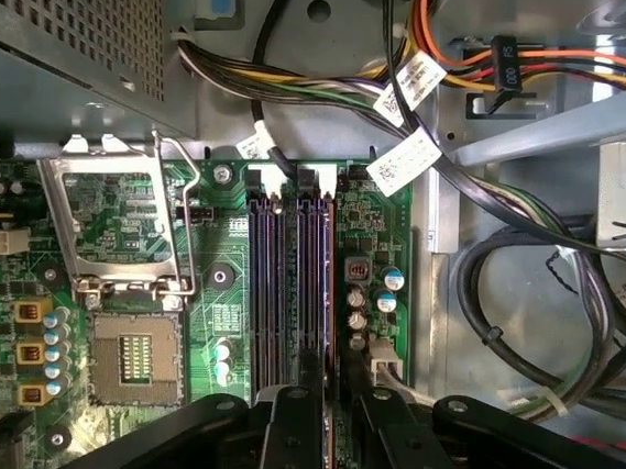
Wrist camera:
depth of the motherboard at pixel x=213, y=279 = 7.3 inches
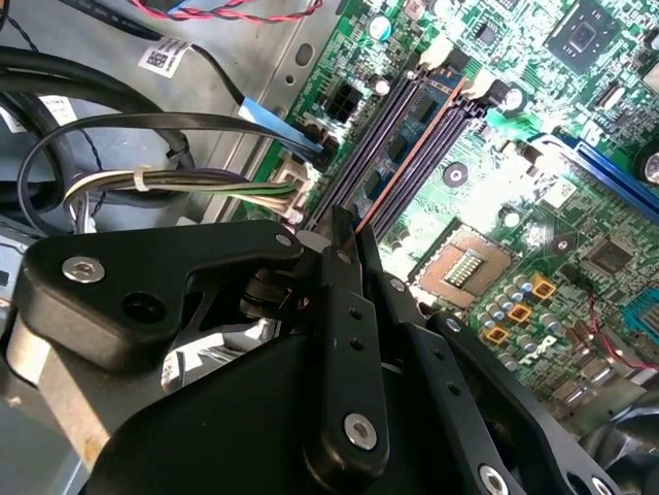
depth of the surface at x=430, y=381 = 3.2 inches
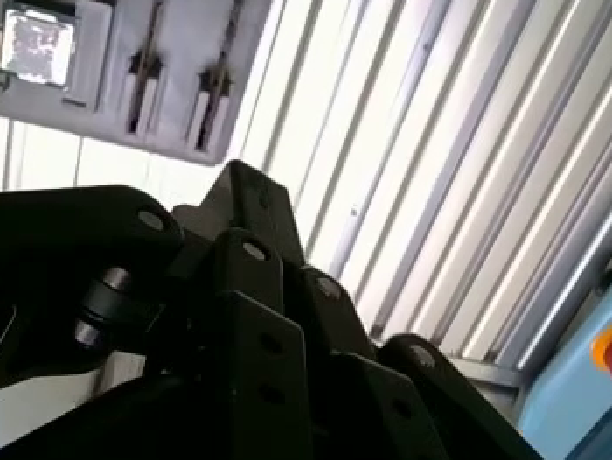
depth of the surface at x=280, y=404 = 3.2 inches
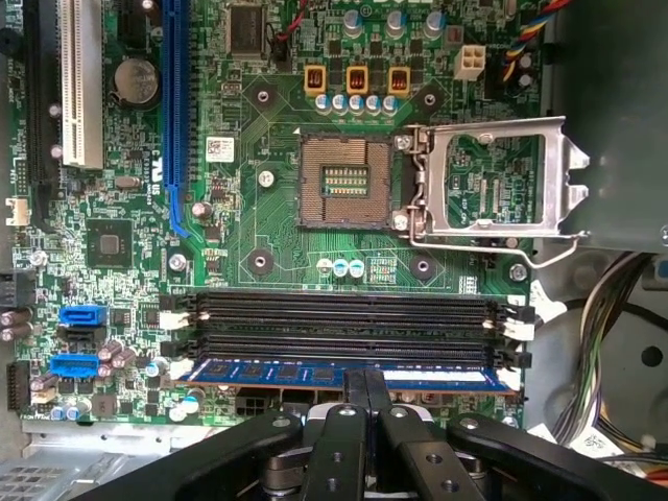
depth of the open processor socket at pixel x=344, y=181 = 7.4 inches
